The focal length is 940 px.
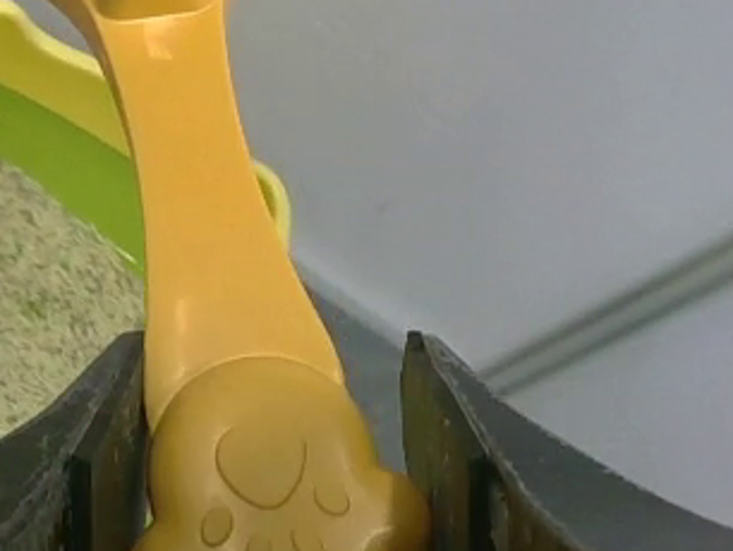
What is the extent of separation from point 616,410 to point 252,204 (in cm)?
67.4

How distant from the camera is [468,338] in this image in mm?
872

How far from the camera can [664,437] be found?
71.9cm

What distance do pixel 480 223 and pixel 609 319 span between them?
0.145 m

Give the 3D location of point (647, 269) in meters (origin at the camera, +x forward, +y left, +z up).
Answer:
(0.793, -0.231, 0.006)

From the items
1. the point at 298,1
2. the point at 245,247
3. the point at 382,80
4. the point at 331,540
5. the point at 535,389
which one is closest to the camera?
the point at 331,540

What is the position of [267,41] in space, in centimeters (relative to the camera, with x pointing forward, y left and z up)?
(65.2, 7.1, 16.5)

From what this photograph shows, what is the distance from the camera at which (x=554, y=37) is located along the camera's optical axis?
63.8cm

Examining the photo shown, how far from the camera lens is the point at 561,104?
2.221 feet

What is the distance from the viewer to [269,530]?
11.3cm

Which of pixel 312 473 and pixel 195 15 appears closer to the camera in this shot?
pixel 312 473

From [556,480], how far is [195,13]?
103mm

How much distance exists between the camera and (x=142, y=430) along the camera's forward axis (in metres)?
0.131

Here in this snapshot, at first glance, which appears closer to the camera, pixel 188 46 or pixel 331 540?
pixel 331 540

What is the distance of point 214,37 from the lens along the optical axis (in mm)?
156

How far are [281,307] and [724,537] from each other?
0.072m

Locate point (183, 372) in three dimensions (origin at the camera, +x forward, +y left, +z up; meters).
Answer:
(0.127, 0.025, -0.013)

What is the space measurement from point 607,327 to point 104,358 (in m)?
0.719

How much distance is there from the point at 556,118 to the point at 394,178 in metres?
0.132

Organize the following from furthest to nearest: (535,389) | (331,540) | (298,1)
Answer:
(535,389)
(298,1)
(331,540)

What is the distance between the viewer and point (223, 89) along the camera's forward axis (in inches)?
6.00

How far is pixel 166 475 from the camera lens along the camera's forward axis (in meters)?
0.116
